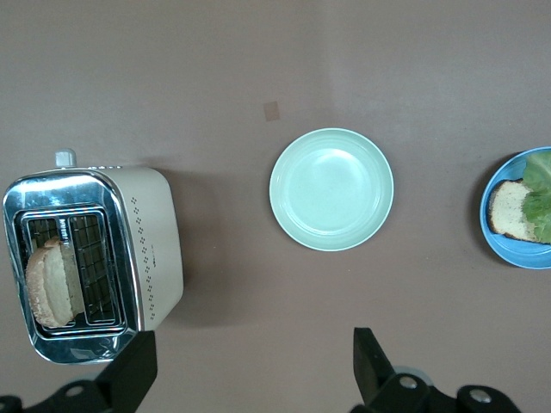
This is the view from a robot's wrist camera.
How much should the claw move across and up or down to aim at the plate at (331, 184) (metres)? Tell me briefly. Approximately 0.098 m right and 0.070 m up.
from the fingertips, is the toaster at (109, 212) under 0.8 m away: Yes.
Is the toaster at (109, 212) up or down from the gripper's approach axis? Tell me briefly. Shift up.
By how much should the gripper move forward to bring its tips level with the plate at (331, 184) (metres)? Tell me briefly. 0.394 m forward.
